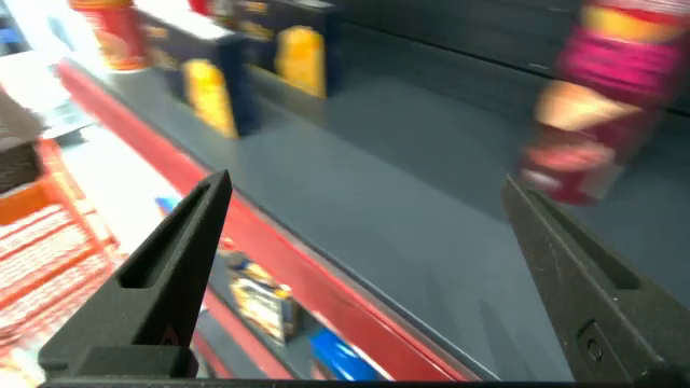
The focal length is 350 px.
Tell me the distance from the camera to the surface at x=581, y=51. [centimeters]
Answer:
25.1 centimetres
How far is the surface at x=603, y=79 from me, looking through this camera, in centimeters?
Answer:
24.4 centimetres
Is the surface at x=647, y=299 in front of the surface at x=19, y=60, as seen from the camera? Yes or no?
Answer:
yes
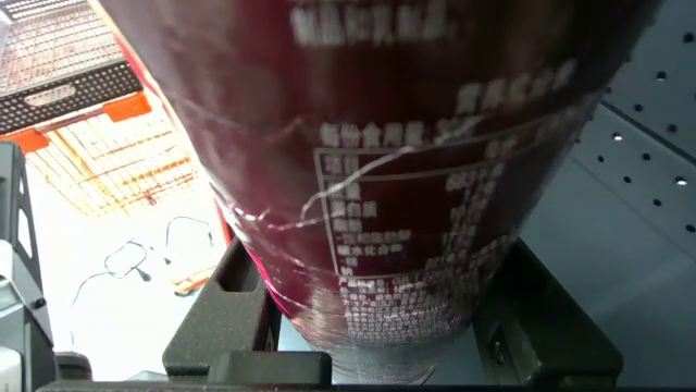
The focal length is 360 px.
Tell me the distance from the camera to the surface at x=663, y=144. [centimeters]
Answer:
24.6 centimetres
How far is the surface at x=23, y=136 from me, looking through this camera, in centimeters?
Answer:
61.1 centimetres
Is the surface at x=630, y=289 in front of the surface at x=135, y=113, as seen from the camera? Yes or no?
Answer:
yes
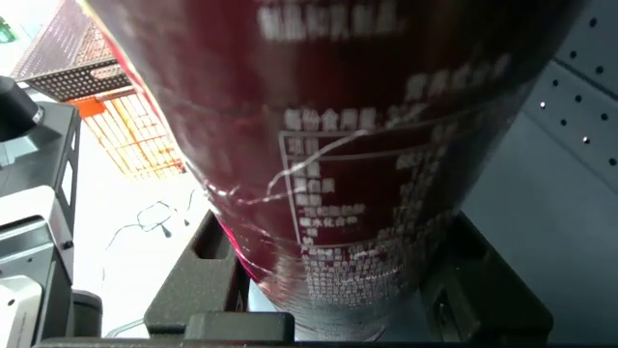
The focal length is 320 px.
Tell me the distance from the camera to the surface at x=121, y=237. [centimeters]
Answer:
129.2 centimetres
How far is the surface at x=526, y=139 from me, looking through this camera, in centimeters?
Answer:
29.5 centimetres
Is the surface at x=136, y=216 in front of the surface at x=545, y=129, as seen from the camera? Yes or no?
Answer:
no
